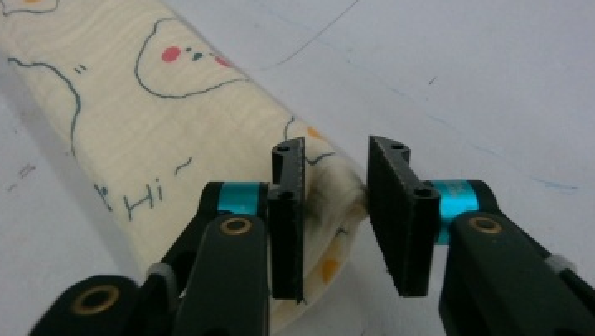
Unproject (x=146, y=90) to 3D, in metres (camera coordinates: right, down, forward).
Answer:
(-0.058, -0.030, 0.138)

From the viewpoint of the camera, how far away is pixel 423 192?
74 millimetres

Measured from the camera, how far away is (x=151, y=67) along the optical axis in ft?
0.474

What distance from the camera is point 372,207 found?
9.6 centimetres

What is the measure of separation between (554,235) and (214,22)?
0.558ft

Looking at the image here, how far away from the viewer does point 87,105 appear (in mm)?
138

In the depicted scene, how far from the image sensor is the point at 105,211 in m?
0.150

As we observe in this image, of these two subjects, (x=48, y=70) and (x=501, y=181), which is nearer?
(x=501, y=181)

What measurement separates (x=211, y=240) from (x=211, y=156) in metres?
0.054

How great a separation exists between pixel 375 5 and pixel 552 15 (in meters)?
0.073

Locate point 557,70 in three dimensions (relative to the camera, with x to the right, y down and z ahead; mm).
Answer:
(99, -37, 135)

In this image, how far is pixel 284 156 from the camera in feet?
0.289

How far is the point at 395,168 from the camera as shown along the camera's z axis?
0.267 feet

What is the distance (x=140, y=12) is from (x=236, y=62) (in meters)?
0.049

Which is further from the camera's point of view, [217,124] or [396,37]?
[396,37]

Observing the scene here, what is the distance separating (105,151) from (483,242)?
0.385ft

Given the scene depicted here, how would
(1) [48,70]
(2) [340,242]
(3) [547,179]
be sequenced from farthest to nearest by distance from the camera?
1. (1) [48,70]
2. (3) [547,179]
3. (2) [340,242]

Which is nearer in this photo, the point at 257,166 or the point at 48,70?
the point at 257,166

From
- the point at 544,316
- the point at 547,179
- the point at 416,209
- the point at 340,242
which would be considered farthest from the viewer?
the point at 547,179

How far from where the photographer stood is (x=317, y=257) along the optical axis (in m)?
0.093

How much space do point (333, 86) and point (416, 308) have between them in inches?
3.54

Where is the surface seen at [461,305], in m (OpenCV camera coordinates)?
(0.030, 0.025, 0.066)

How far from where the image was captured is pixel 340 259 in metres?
0.097
